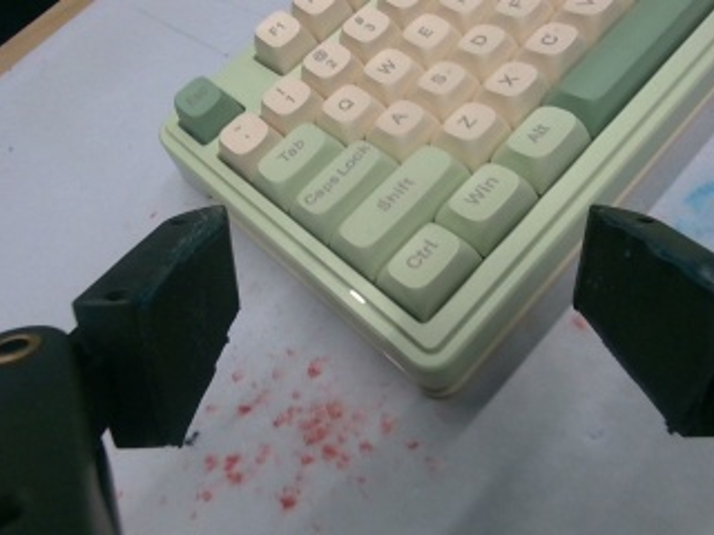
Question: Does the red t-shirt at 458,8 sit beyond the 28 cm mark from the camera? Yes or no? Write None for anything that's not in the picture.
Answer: None

